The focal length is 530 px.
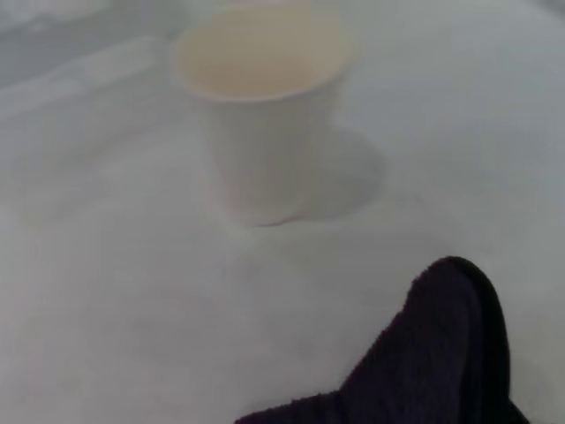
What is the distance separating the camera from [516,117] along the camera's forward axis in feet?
1.042

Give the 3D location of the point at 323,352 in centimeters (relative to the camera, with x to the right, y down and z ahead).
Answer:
(1.5, 5.9, 22.8)

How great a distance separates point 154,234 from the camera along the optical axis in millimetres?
274

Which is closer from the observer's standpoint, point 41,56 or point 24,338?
point 24,338

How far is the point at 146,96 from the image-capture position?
348 millimetres

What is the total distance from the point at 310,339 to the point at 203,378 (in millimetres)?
48

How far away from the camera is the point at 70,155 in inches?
12.34

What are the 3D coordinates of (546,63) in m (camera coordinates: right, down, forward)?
(0.168, -0.098, 0.352)

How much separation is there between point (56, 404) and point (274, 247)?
0.379 feet

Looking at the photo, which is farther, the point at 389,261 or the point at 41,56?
the point at 41,56

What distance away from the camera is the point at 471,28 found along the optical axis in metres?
0.380

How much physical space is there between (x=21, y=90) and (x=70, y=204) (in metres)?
0.117

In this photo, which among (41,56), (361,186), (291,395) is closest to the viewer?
(291,395)

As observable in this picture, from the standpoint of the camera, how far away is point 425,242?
266mm

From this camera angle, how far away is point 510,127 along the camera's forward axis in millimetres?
312

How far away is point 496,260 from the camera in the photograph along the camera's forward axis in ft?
0.850

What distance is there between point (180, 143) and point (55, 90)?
10.4cm

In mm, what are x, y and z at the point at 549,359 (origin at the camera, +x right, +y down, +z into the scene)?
(110, 61, 228)

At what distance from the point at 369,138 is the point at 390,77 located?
59 mm

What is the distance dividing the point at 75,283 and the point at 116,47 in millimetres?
201

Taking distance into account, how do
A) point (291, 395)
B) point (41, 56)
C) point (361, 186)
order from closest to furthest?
point (291, 395) < point (361, 186) < point (41, 56)

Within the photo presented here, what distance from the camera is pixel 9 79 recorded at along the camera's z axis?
364 millimetres
